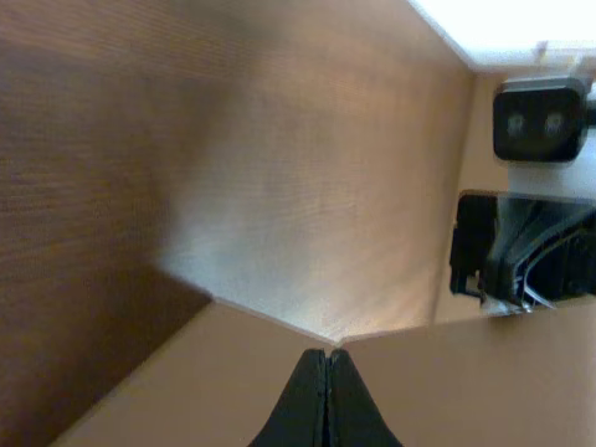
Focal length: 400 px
camera proximity point [296, 211] vs point [455, 312]: point [296, 211]
point [195, 270] camera range: 26.5 centimeters
point [514, 278]–point [179, 395] distance: 18.4 centimeters
point [514, 278] z-depth: 15.4 centimeters
point [505, 158]/point [405, 265] farther from lens: point [405, 265]
camera range to point [179, 395]: 22.8 centimeters
